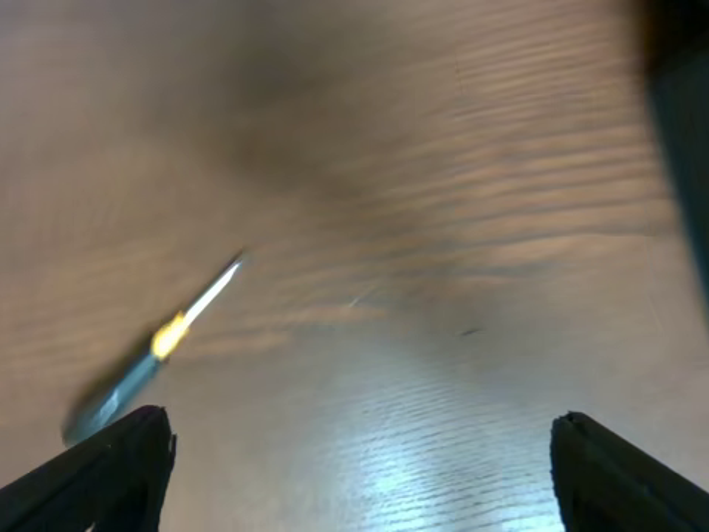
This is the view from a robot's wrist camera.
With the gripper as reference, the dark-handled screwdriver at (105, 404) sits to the left.
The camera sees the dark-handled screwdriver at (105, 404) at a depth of 278 mm.
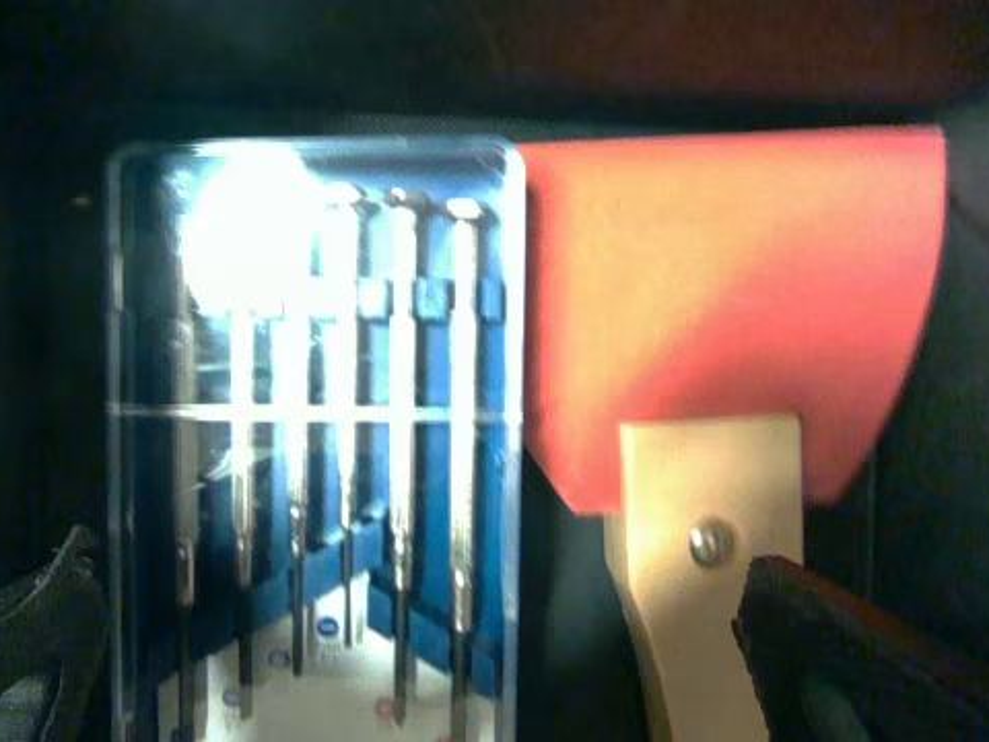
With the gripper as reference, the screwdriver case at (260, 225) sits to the left.
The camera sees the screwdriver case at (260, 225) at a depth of 132 mm.
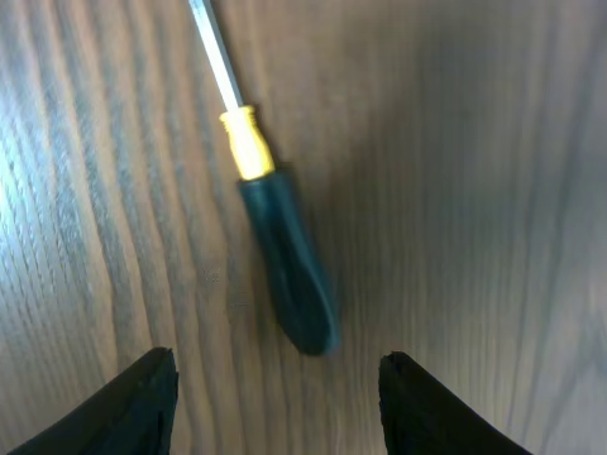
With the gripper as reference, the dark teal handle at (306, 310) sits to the right.
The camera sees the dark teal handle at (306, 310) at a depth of 177 mm.
